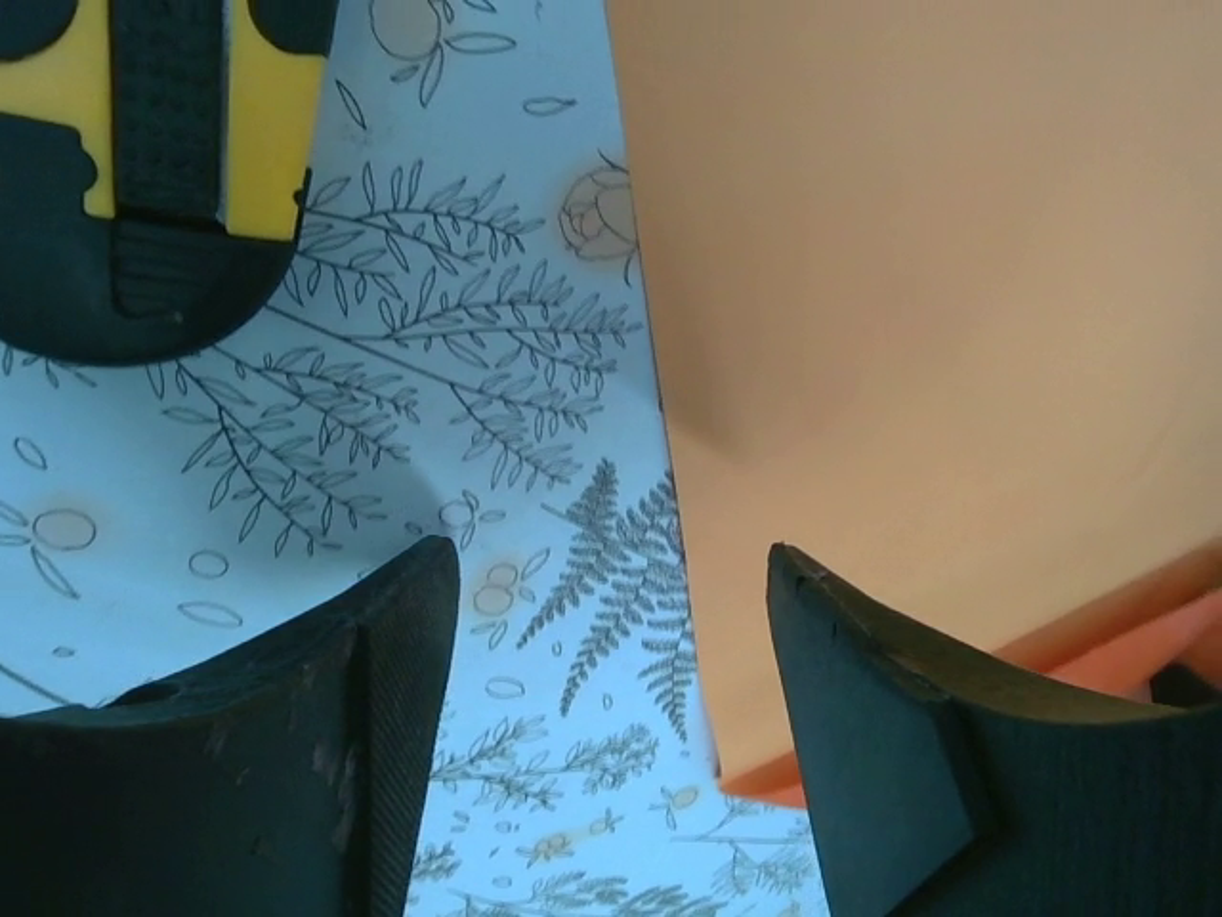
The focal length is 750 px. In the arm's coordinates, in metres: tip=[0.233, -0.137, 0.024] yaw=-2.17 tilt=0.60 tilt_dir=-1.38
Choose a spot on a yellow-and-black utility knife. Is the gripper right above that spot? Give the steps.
Yellow-and-black utility knife: at (159, 115)
Where the gripper would land: (579, 518)
Offset right in the image ≈ -0.060 m
Offset up in the image ≈ 0.081 m
Image right, in the arm's axes = (cos(yaw), sin(yaw)) = (cos(-2.17), sin(-2.17)) = (-0.564, -0.826)
Image up, in the arm's axes = (-sin(yaw), cos(yaw)) = (0.826, -0.564)
Move = offset right × image right + offset up × image up = -0.060 × (-0.564, -0.826) + 0.081 × (0.826, -0.564) = (0.101, 0.004) m
New position = tip + move = (0.233, -0.137) + (0.101, 0.004) = (0.334, -0.133) m
Distance to move = √(0.101² + 0.004²) = 0.101 m
Lined up (within 0.02 m)? 0.101 ≥ 0.02, so no
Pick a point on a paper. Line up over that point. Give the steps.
Paper: at (930, 228)
Where the gripper would land: (579, 518)
Offset right in the image ≈ 0.082 m
Offset up in the image ≈ 0.056 m
Image right, in the arm's axes = (cos(yaw), sin(yaw)) = (cos(-2.17), sin(-2.17)) = (-0.564, -0.826)
Image up, in the arm's axes = (-sin(yaw), cos(yaw)) = (0.826, -0.564)
Move = offset right × image right + offset up × image up = 0.082 × (-0.564, -0.826) + 0.056 × (0.826, -0.564) = (0.000, -0.099) m
New position = tip + move = (0.233, -0.137) + (0.000, -0.099) = (0.233, -0.236) m
Distance to move = √(0.000² + (-0.099)²) = 0.099 m
Lined up to begin with (within 0.02 m)? 0.099 ≥ 0.02, so no
